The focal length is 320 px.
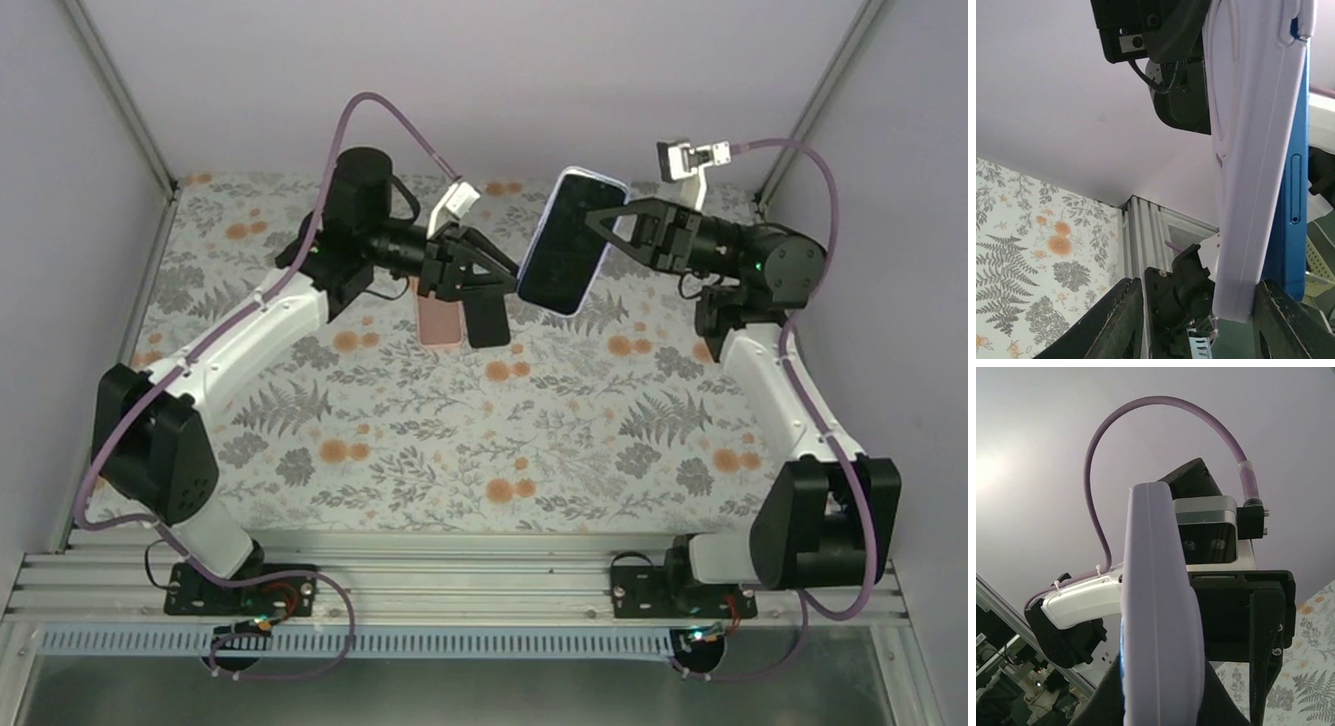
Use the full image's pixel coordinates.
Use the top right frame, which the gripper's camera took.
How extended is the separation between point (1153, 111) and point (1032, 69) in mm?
232

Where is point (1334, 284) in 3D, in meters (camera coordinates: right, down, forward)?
(0.500, 0.292, 0.852)

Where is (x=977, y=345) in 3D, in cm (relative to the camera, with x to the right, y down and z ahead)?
(-20.3, 19.1, 39.5)

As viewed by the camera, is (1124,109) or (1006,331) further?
(1124,109)

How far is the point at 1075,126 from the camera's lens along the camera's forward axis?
2.199ft

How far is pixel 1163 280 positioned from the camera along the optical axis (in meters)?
0.618

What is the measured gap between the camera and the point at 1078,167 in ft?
2.375

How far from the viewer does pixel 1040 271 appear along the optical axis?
0.510 metres

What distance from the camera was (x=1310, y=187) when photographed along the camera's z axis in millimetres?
394

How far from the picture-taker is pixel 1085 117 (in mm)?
662

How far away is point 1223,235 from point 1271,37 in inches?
1.98

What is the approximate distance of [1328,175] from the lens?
1.245 feet

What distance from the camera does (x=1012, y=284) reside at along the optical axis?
471mm

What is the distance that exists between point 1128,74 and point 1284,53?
22.99 inches

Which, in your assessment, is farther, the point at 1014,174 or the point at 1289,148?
the point at 1014,174

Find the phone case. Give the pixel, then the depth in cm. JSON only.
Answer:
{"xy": [1240, 149], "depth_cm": 7.7}

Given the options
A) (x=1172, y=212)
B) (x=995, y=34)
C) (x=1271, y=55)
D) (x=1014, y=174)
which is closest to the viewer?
(x=1271, y=55)

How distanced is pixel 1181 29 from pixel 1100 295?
48.7cm

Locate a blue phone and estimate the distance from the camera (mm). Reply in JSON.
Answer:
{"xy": [1294, 187], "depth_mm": 86}
